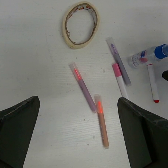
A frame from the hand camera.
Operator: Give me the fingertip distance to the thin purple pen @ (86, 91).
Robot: roughly 6.5 in
